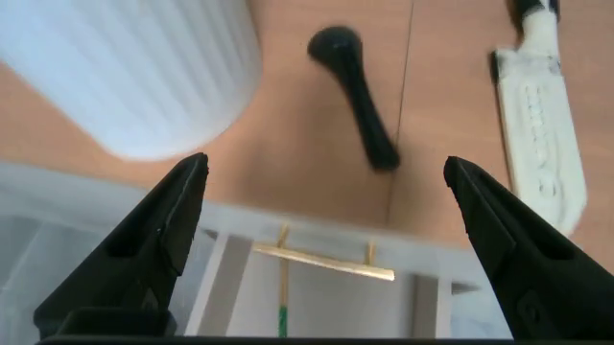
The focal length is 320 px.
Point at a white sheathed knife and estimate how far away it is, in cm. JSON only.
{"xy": [539, 105], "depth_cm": 22.6}
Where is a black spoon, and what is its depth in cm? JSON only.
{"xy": [355, 96], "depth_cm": 23.5}
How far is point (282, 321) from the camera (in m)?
0.547
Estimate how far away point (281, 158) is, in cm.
23.4
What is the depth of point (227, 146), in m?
0.242
